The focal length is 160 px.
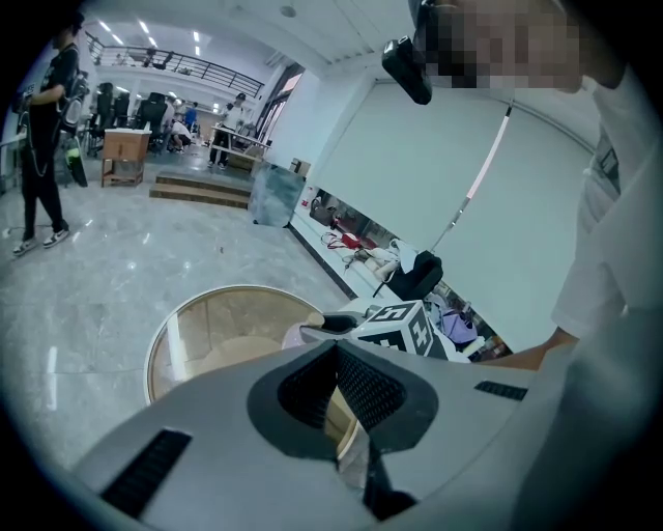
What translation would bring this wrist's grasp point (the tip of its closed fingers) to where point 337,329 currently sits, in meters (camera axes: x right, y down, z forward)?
(0.000, 0.067, 0.166)

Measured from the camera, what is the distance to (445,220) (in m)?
1.167

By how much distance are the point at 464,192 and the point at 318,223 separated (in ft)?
5.214

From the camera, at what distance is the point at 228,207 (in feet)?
6.325

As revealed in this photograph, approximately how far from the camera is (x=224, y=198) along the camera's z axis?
188.7 centimetres

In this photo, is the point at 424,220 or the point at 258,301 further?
the point at 424,220

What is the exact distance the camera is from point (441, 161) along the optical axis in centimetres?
111.1

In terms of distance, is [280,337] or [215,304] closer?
[215,304]

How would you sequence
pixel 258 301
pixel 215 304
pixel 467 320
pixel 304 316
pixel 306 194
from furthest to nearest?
pixel 306 194
pixel 467 320
pixel 304 316
pixel 258 301
pixel 215 304

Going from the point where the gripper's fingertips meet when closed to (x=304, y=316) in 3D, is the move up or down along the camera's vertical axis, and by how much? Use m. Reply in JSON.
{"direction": "down", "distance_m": 0.163}

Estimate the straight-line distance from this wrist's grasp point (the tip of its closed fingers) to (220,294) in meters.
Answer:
0.522

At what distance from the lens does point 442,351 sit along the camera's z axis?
78.8 centimetres

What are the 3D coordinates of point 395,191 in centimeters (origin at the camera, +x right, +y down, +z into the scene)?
(62.9, -74.0, 144.0)

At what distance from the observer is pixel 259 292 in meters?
0.558

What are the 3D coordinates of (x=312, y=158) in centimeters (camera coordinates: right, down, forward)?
(-29.0, -148.8, 193.6)

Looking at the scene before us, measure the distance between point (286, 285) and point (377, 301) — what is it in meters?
0.759

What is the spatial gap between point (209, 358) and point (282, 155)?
3.062 metres

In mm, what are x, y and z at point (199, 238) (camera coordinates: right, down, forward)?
(-1240, -245, 1184)

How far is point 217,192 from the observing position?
192.5 cm

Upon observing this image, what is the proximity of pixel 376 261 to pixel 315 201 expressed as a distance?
115.8 centimetres

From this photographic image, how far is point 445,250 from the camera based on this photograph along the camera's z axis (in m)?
1.184

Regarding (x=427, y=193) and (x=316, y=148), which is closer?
(x=427, y=193)

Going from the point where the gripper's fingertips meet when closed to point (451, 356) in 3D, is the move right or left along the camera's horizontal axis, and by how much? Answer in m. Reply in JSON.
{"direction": "right", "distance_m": 0.732}

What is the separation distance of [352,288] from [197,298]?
1.299m

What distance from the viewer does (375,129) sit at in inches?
58.53

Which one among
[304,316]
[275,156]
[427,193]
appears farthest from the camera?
[275,156]

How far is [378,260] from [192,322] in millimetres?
1276
